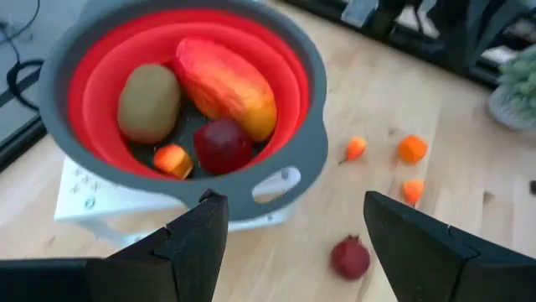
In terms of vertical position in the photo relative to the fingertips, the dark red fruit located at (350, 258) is further down.
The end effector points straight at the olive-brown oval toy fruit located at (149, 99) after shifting 10.9 centimetres left and 2.2 centimetres up.
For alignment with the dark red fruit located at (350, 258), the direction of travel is right.
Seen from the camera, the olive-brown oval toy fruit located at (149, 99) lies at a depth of 22.0 centimetres.
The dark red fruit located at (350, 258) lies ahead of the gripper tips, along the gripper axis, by 16.2 centimetres.
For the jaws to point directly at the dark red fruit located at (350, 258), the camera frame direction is down.
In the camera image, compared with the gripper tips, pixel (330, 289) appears lower.
